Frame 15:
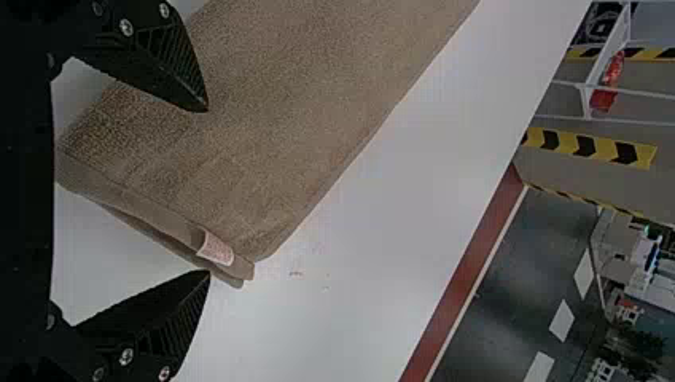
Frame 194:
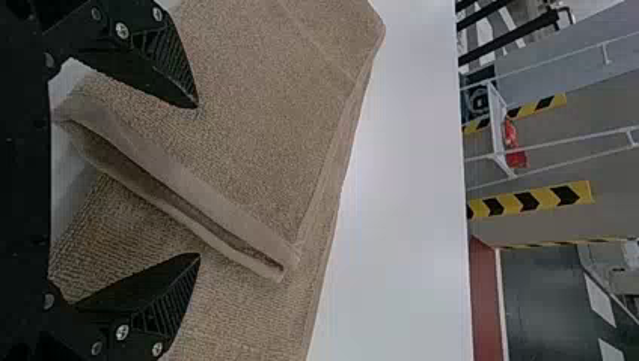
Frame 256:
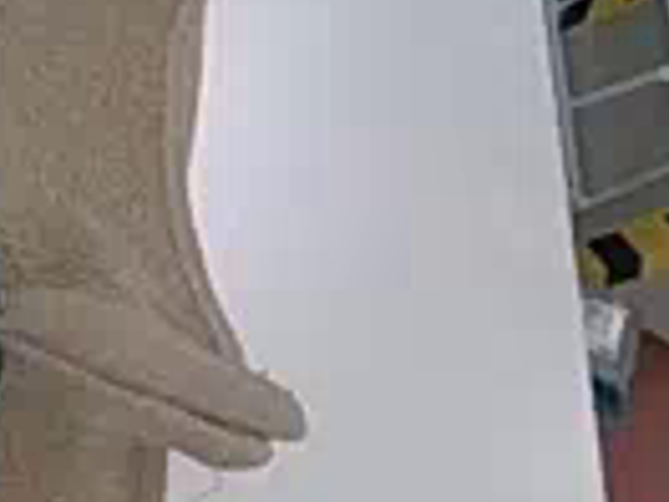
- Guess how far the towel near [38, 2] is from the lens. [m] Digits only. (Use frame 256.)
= 0.34
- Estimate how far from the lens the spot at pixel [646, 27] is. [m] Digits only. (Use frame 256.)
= 2.55
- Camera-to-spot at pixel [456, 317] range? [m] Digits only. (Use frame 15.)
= 2.81
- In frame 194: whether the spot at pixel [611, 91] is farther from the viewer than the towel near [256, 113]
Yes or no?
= yes
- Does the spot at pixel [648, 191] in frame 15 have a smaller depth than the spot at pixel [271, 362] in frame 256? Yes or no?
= no
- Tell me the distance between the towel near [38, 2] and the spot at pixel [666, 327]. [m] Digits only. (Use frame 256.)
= 2.58
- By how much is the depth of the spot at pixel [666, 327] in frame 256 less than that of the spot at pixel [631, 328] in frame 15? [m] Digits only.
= 6.80
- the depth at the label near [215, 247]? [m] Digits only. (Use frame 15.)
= 0.23
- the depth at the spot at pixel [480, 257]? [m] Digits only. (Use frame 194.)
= 2.59
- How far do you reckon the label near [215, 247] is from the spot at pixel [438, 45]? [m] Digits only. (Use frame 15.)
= 0.29
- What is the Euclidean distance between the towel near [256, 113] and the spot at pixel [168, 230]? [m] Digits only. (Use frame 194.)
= 0.11
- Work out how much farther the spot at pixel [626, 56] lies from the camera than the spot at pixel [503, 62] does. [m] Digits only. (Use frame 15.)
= 1.61
